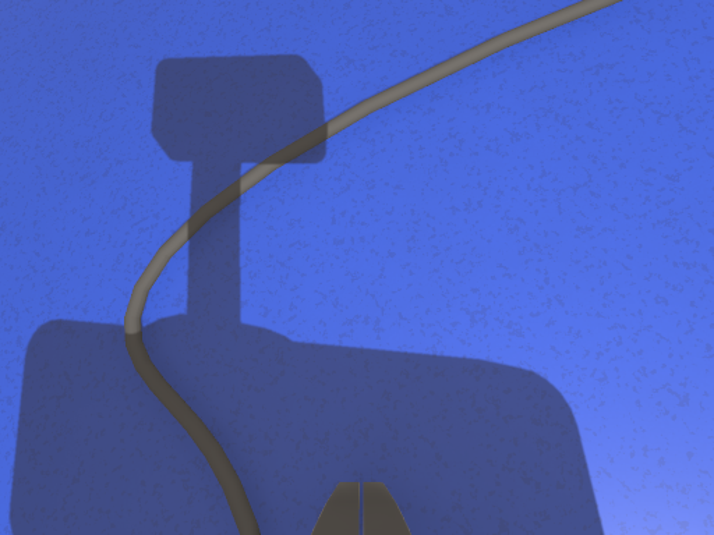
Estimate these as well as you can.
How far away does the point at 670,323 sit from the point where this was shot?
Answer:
4.9 inches
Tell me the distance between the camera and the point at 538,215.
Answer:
5.6 inches
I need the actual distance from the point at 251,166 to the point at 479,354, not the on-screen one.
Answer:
3.8 inches
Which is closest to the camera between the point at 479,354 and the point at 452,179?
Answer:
The point at 479,354
